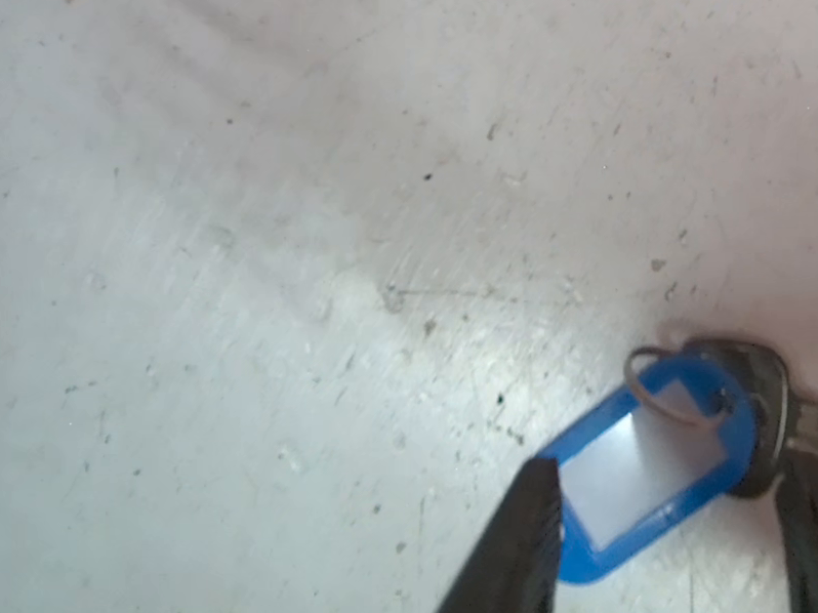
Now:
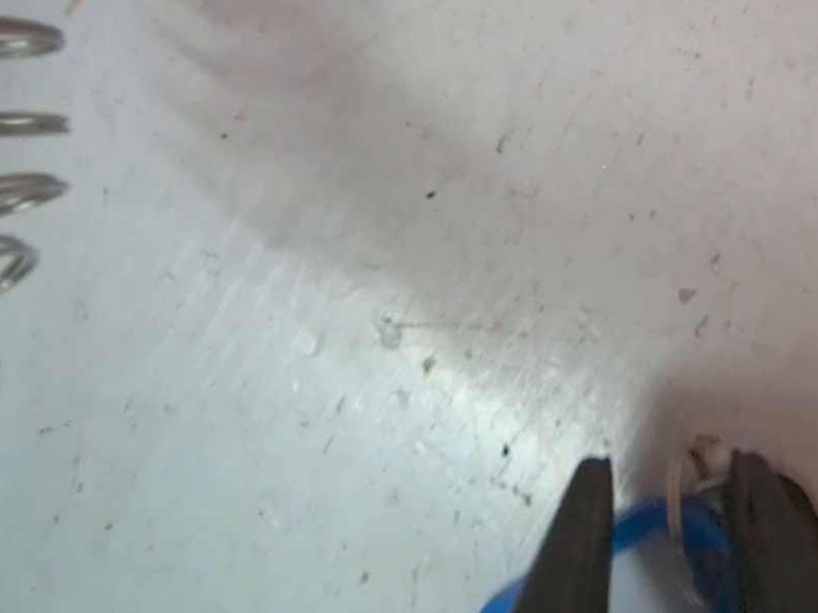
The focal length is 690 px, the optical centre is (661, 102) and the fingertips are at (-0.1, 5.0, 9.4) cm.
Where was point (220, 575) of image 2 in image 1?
[245, 511]
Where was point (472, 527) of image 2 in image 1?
[471, 464]
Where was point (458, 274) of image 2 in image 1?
[455, 247]
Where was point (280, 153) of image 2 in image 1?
[285, 137]
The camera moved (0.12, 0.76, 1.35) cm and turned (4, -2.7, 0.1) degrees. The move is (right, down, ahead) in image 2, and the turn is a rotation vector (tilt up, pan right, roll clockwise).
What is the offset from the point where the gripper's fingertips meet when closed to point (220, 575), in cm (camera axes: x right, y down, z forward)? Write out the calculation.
In image 1: (245, 511)
Lens distortion: small
Without the rotation = (245, 511) rotated by (-4, 2.7, -0.1) degrees = (272, 567)
Parallax in x = 272 - 220 = 52 px
Pixels from centre = 272 - 661 = -389 px
Depth = (focal length * move right - pixels from centre * move ahead) / parallax = (690 * 0.12 - (-389) * 1.35) / 52 = (82.8 - (-525.15)) / 52 = 607.95 / 52 = 11.7 cm
Right of the camera ≈ -7.5 cm
Down from the camera ≈ 7.5 cm
From the fingertips = (right, down, depth) - fingertips = (-7.5, 7.5, 11.7) - (-0.1, 5.0, 9.4) = (-7.4, 2.5, 2.3) cm
Between the fingers? no
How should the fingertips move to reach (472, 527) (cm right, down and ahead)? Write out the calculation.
In image 1: (471, 464)
Lens distortion: small
Without the rotation = (471, 464) rotated by (-4, 2.7, -0.1) degrees = (499, 523)
Parallax in x = 499 - 472 = 27 px
Pixels from centre = 499 - 661 = -162 px
Depth = (focal length * move right - pixels from centre * move ahead) / parallax = (690 * 0.12 - (-162) * 1.35) / 27 = (82.8 - (-218.7)) / 27 = 301.5 / 27 = 11.2 cm
Right of the camera ≈ -3.1 cm
Down from the camera ≈ 6.5 cm
From the fingertips = (right, down, depth) - fingertips = (-3.1, 6.5, 11.2) - (-0.1, 5.0, 9.4) = (-3.0, 1.5, 1.8) cm
Between the fingers? no
